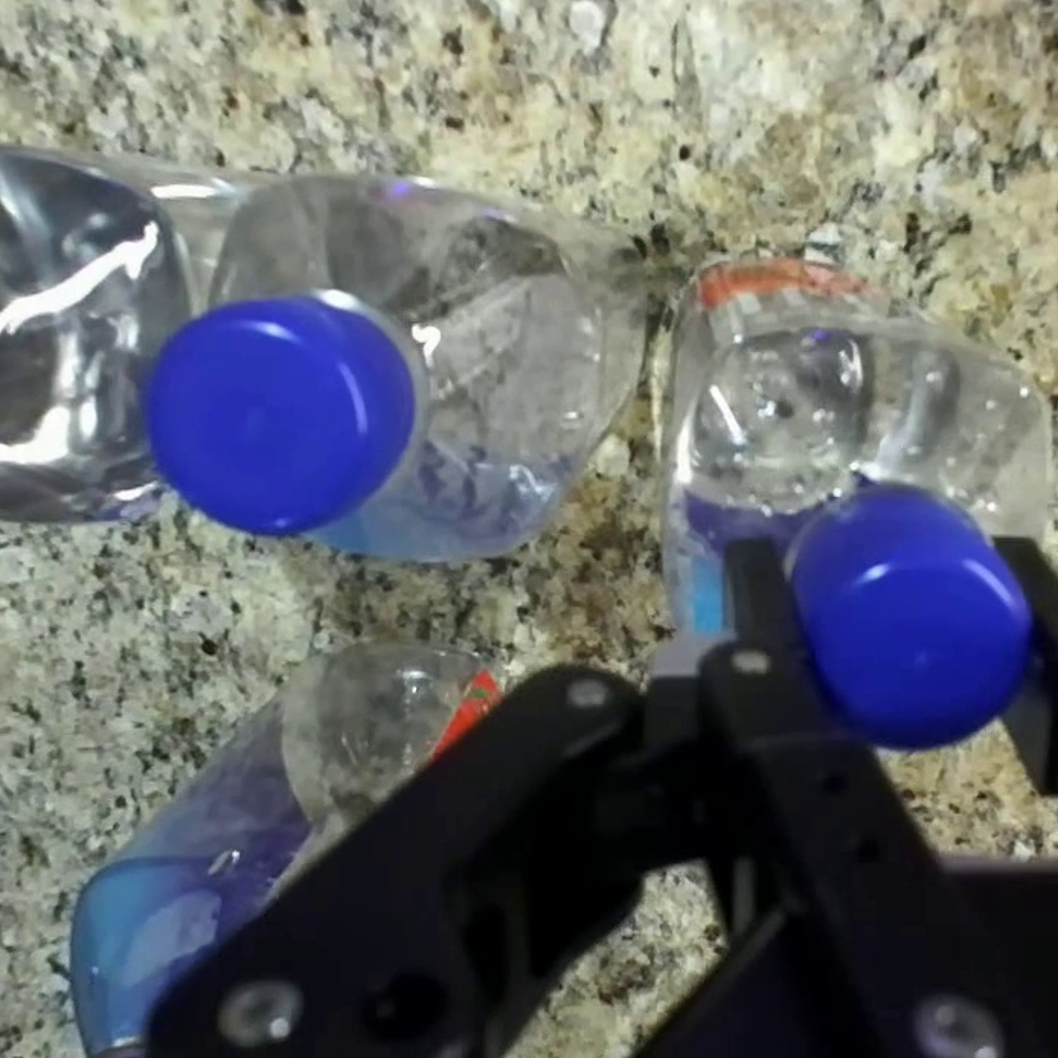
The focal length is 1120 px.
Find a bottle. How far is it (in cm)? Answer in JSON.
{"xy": [386, 397], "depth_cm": 14.4}
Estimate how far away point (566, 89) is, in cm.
29.8
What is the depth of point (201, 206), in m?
0.188
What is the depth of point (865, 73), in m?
0.293
